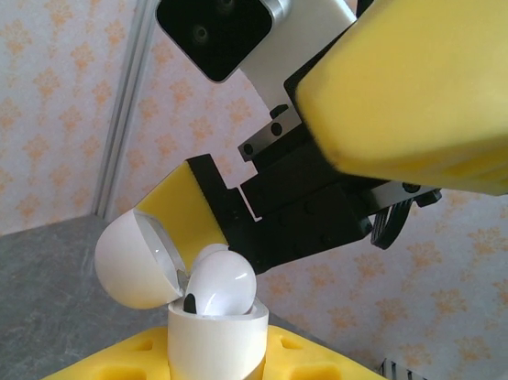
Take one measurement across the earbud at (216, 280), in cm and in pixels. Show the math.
Actual span: about 1.4 cm
Endpoints: (189, 280), (255, 280)
Apparent span = 255 - 189 = 66 px
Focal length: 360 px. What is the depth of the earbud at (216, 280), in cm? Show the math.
Distance from the camera = focal length * actual span / apparent span = 360 * 1.4 / 66 = 7.6 cm
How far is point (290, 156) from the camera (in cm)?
15.2
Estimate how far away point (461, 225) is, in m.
0.606
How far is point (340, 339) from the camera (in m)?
0.729
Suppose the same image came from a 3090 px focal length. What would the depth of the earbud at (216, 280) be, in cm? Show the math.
Distance from the camera = focal length * actual span / apparent span = 3090 * 1.4 / 66 = 65.5 cm
